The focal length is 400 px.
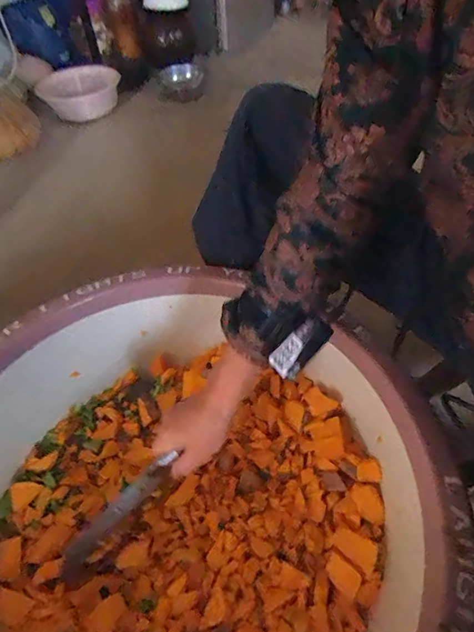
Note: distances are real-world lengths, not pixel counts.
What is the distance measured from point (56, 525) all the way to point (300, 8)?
248.4cm

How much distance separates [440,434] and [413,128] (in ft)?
0.966

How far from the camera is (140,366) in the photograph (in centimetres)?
66.4

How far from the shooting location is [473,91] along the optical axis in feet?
0.677

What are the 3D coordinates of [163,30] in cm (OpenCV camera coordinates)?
(-27.1, -105.1, 147.1)

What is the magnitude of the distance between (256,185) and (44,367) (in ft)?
1.299

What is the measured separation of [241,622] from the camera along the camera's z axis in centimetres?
43.3

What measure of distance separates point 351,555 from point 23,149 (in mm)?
1320

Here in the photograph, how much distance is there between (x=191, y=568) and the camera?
474 mm

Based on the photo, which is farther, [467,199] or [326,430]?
[326,430]

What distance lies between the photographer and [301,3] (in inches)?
80.81

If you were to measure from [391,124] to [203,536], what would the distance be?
0.486 meters

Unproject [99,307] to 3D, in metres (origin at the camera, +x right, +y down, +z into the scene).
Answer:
(-0.197, -0.012, 0.574)

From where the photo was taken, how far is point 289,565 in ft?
1.523

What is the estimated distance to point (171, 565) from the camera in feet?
1.590

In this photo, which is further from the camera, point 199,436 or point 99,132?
point 99,132

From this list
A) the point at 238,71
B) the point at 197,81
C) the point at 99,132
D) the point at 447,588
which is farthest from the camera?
the point at 238,71

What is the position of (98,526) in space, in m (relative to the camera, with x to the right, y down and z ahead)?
(-0.159, 0.242, 0.458)

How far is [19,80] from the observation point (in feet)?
4.316

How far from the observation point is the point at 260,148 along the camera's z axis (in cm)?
52.4

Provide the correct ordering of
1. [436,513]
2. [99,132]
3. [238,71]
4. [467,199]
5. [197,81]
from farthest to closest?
1. [238,71]
2. [197,81]
3. [99,132]
4. [436,513]
5. [467,199]

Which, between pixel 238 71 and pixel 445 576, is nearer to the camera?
pixel 445 576

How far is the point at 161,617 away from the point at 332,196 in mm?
478
